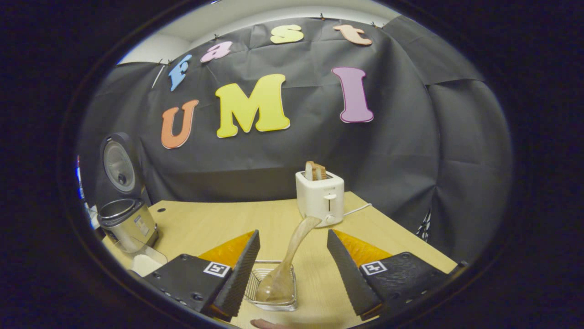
[request] Say how much deeper pixel (x=371, y=179) sits than pixel (x=276, y=234). A rough figure will do.
[reply] 8 inches farther.
[request] Pixel (x=283, y=136) is how far from pixel (x=371, y=179)? A rough figure will do.
[reply] Just about 18 inches.
[request] From this vantage point, how far off is pixel (x=353, y=114)? A rough figure will do.
[reply] It's 21 inches away.
[request] Relative to the camera, is pixel (x=381, y=189) nearer than pixel (x=380, y=101)? Return a boolean.
[reply] False
